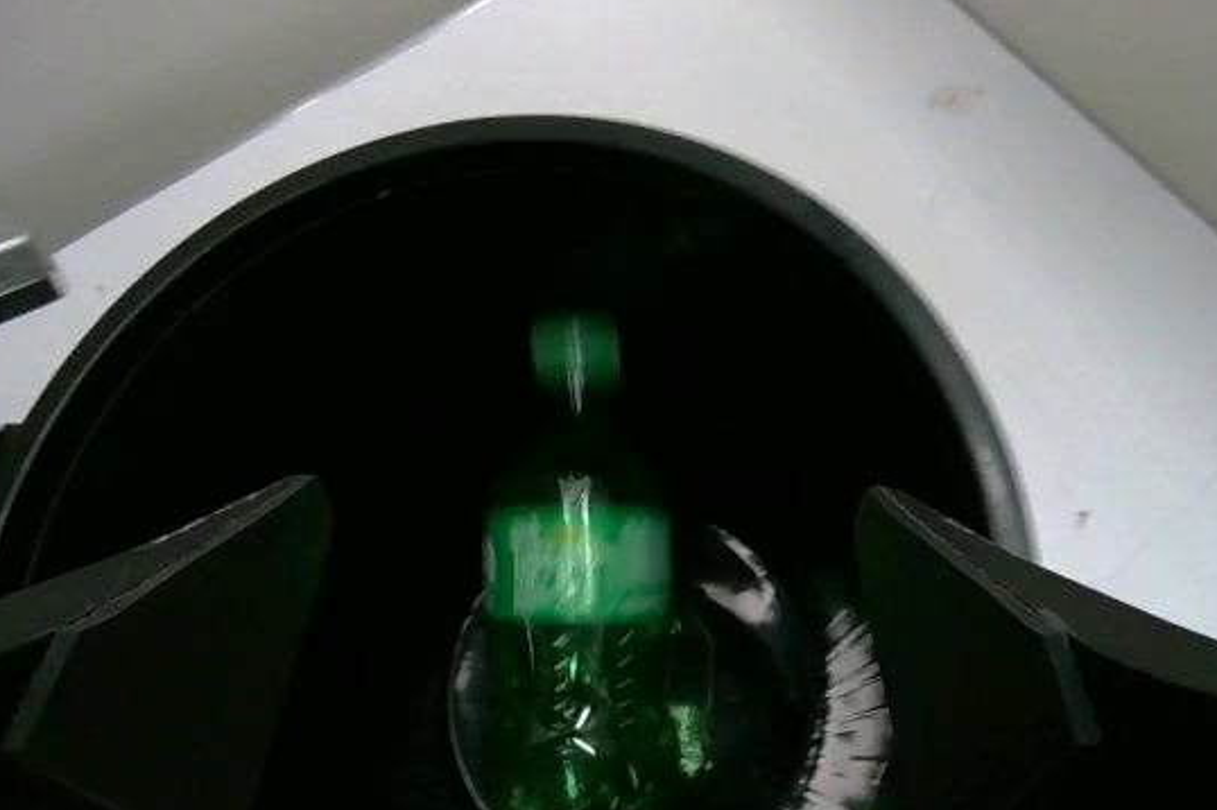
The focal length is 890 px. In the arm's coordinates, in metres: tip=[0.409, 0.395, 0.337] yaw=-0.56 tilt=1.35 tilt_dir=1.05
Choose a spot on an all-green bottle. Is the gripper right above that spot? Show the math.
All-green bottle: pixel (605, 754)
Spot straight below the gripper: (699, 725)
Gap right in the picture ≈ -0.041 m
Gap up in the picture ≈ -0.013 m
Picture right, in the arm's axes = (cos(yaw), sin(yaw)) = (cos(-0.56), sin(-0.56)) = (0.847, -0.531)
Picture up, in the arm's axes = (-sin(yaw), cos(yaw)) = (0.531, 0.847)
Move = gap right × picture right + gap up × picture up = -0.041 × (0.847, -0.531) + (-0.013) × (0.531, 0.847) = (-0.042, 0.011) m
New position = tip + move = (0.409, 0.395) + (-0.042, 0.011) = (0.367, 0.406) m
Length of the move = √((-0.042)² + 0.011²) = 0.043 m
Lined up (within 0.02 m)? 0.043 ≥ 0.02, so no
